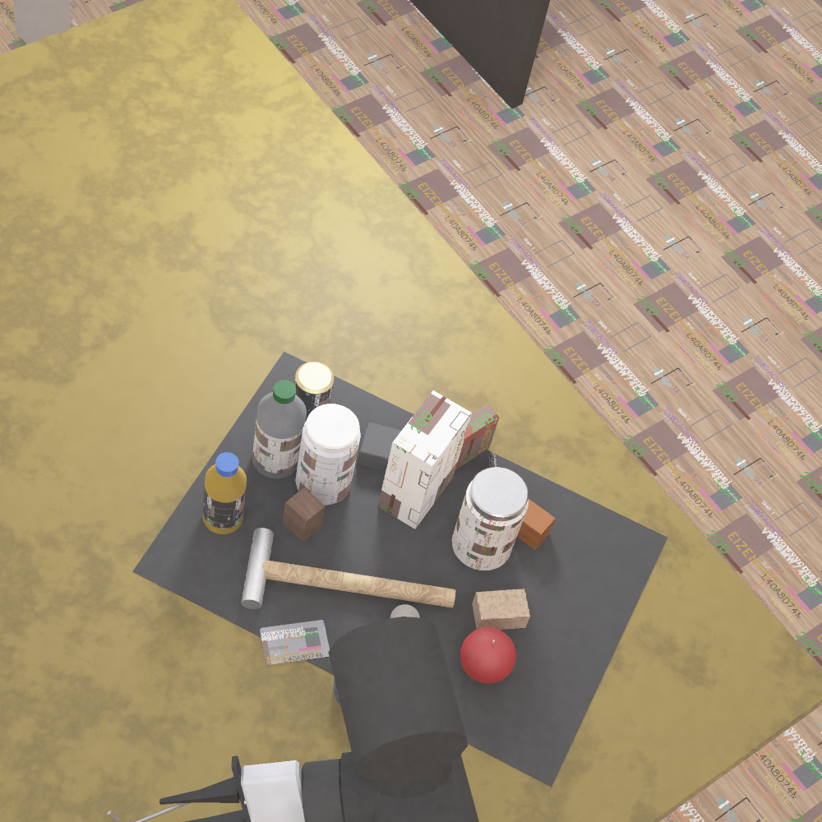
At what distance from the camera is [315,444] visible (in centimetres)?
221.0

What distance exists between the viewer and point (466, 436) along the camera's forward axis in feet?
7.623

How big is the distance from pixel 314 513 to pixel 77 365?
1.414ft

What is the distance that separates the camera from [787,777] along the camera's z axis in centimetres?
299.7

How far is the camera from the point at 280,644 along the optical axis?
2.199m

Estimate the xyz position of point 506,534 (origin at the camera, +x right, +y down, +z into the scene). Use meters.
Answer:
(0.127, 0.164, 2.220)

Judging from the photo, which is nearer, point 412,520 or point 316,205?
point 412,520

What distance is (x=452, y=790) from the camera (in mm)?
1651

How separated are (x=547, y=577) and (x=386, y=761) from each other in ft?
2.570

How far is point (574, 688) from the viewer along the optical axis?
7.288 ft

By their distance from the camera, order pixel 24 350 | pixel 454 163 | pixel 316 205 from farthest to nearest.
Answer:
1. pixel 454 163
2. pixel 316 205
3. pixel 24 350

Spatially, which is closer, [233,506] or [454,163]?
[233,506]

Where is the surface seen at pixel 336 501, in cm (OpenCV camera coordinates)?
(-10.3, 12.5, 232.0)

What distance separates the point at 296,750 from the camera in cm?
212.2

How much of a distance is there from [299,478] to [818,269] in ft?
5.848

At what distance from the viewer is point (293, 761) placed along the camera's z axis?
1677 millimetres

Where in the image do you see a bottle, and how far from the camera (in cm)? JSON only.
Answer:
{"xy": [224, 495], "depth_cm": 219.7}

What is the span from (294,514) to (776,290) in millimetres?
1722

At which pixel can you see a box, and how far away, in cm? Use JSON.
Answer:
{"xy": [423, 459], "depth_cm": 219.0}
